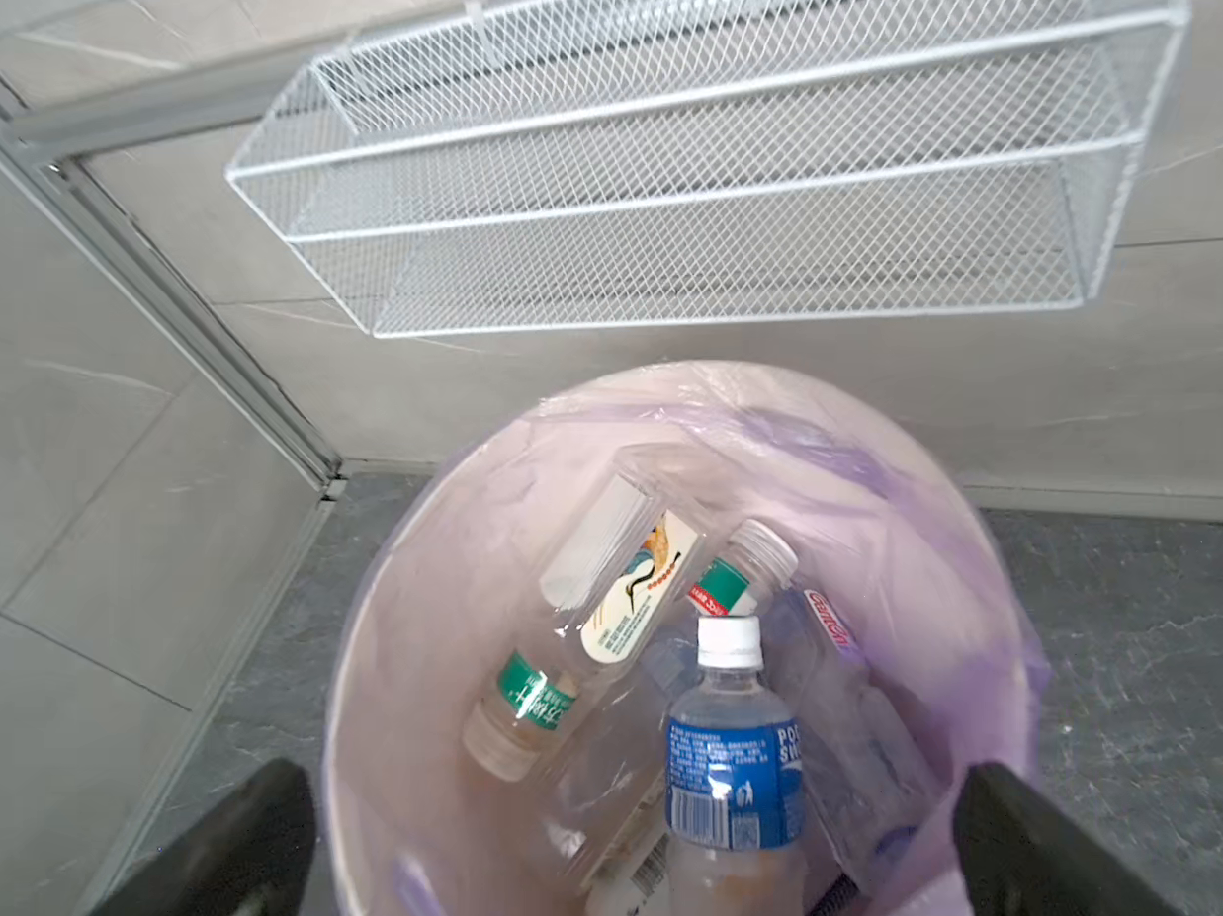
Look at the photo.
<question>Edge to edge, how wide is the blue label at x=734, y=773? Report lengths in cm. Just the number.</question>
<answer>5.9</answer>
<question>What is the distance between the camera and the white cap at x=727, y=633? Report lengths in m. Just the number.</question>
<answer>0.316</answer>
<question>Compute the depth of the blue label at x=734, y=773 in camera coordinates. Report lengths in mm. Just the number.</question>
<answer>285</answer>
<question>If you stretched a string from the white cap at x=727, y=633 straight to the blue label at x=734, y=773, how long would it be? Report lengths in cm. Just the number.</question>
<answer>5.6</answer>
